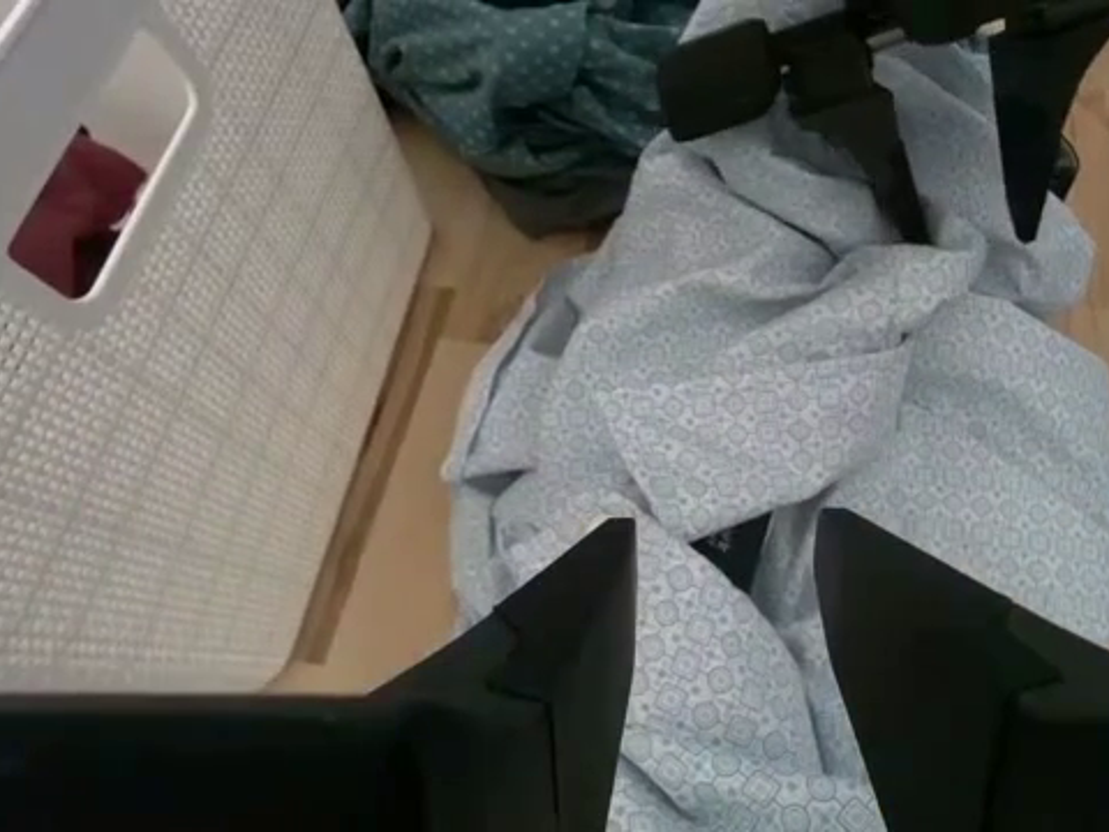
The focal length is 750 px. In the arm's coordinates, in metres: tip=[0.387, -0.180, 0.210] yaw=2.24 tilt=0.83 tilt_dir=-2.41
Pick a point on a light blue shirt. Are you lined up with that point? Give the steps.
Light blue shirt: pixel (842, 396)
Spot straight below the gripper: (727, 674)
Error right in the picture: about 0.044 m
Error up in the picture: about 0.094 m
Picture right, in the arm's axes = (cos(yaw), sin(yaw)) = (cos(2.24), sin(2.24)) = (-0.620, 0.784)
Picture up, in the arm's axes = (-sin(yaw), cos(yaw)) = (-0.784, -0.620)
Move = error right * picture right + error up * picture up = 0.044 * (-0.620, 0.784) + 0.094 * (-0.784, -0.620) = (-0.101, -0.024) m
Target = tip + move = (0.387, -0.180) + (-0.101, -0.024) = (0.286, -0.204) m
Distance to move = sqrt((-0.101)^2 + (-0.024)^2) = 0.104 m
Lined up (within 0.02 m)? 0.104 >= 0.02, so no
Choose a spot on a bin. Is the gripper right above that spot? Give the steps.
Bin: pixel (169, 396)
Spot straight below the gripper: (727, 674)
Error right in the picture: about -0.172 m
Error up in the picture: about 0.082 m
Picture right, in the arm's axes = (cos(yaw), sin(yaw)) = (cos(2.24), sin(2.24)) = (-0.620, 0.784)
Picture up, in the arm's axes = (-sin(yaw), cos(yaw)) = (-0.784, -0.620)
Move = error right * picture right + error up * picture up = -0.172 * (-0.620, 0.784) + 0.082 * (-0.784, -0.620) = (0.042, -0.186) m
Target = tip + move = (0.387, -0.180) + (0.042, -0.186) = (0.429, -0.366) m
Distance to move = sqrt(0.042^2 + (-0.186)^2) = 0.191 m
Lined up (within 0.02 m)? 0.191 >= 0.02, so no
